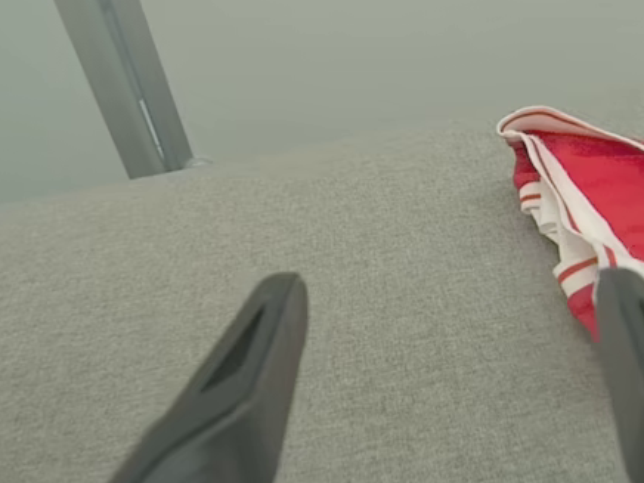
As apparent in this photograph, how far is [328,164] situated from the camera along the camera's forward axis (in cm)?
44.0

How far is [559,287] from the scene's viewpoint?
28.8cm

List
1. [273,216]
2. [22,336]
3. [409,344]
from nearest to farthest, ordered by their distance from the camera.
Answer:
1. [409,344]
2. [22,336]
3. [273,216]

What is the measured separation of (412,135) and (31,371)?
0.257m

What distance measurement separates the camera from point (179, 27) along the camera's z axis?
0.751 meters

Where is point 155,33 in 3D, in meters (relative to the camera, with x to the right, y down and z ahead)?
(-0.165, -0.209, 0.755)

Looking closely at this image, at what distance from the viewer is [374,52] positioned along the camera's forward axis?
29.92 inches

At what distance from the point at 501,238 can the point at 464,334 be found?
0.068 m

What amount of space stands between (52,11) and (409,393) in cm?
62.1

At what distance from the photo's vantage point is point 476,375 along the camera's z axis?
0.258 metres

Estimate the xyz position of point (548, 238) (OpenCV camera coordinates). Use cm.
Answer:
(10.3, -0.1, 32.0)

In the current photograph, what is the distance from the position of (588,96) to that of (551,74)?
31.2 centimetres

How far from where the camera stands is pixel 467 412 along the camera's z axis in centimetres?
24.5

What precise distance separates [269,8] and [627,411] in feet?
2.320

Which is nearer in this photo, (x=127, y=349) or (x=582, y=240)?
(x=582, y=240)

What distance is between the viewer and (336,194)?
39.6cm

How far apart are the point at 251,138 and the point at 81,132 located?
6.83 inches

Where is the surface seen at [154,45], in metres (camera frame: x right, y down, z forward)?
(-0.167, -0.199, 0.762)

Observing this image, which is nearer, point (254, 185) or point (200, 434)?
point (200, 434)

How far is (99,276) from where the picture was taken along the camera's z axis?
1.210 ft

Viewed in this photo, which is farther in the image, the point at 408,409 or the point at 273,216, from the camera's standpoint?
the point at 273,216

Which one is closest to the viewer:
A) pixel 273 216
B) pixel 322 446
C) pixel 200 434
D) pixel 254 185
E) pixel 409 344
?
pixel 200 434

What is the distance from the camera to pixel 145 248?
385 millimetres
